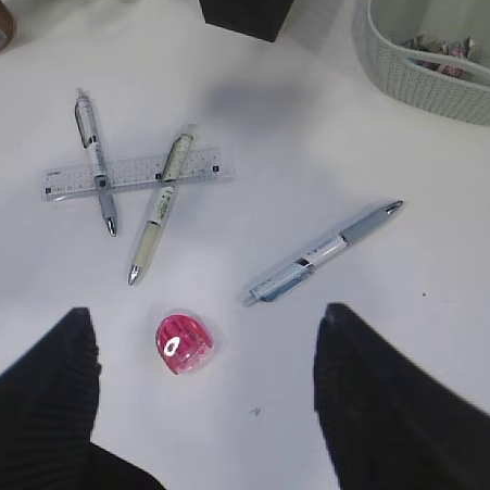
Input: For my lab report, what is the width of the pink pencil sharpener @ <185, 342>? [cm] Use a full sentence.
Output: A gripper closing on the pink pencil sharpener @ <185, 342> needs an opening of about 3.8 cm.
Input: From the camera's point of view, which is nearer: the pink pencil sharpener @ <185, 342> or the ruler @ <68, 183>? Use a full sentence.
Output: Of the pink pencil sharpener @ <185, 342> and the ruler @ <68, 183>, the lower depth value goes to the pink pencil sharpener.
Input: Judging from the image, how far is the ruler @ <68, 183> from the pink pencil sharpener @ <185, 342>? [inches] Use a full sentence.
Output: distance from the ruler @ <68, 183> to the pink pencil sharpener @ <185, 342> is roughly 6.9 in
